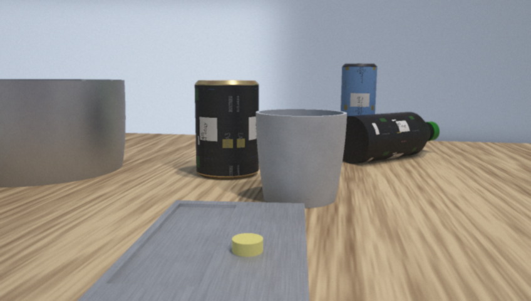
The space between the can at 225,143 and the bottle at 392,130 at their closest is 5.1 in.
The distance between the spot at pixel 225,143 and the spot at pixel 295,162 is 5.1 in.
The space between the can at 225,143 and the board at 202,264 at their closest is 4.3 in.
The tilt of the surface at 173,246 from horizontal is 0 degrees.
